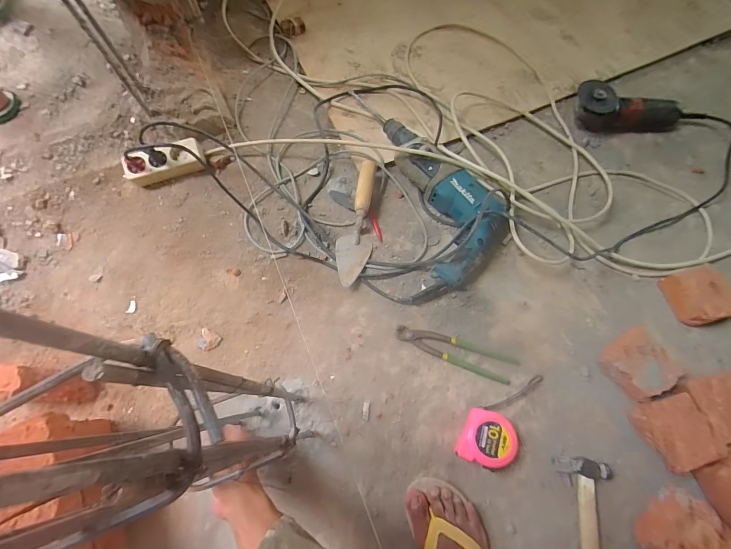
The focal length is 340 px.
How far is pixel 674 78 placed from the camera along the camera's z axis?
82.8 cm

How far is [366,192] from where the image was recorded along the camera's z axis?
0.690 metres

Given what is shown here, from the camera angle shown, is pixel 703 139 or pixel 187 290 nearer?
pixel 187 290

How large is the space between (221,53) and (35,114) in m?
0.435

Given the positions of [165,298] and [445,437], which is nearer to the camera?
[445,437]

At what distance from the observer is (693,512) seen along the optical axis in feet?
1.707

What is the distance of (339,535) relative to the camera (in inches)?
21.00

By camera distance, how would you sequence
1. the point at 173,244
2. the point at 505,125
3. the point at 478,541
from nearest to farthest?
the point at 478,541
the point at 173,244
the point at 505,125

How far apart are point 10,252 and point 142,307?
300 millimetres

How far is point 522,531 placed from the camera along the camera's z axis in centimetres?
54.5

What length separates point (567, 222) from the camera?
701 mm

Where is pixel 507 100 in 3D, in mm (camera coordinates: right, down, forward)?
(343, -418, 817)

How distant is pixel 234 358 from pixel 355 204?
14.83 inches

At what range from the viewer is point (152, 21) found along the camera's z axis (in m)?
0.711

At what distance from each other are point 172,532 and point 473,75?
1.111m

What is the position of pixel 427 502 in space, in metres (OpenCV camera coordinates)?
(0.097, 0.358, 0.534)

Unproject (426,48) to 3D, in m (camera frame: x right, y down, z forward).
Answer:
(0.158, -0.584, 0.877)

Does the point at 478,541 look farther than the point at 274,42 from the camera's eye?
No

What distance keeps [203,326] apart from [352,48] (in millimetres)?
763

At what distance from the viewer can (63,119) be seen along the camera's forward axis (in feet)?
2.486

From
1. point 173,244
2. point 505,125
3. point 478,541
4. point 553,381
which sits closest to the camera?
point 478,541

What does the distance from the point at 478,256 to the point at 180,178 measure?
25.90 inches

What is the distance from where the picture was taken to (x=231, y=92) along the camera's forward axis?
81.9 centimetres
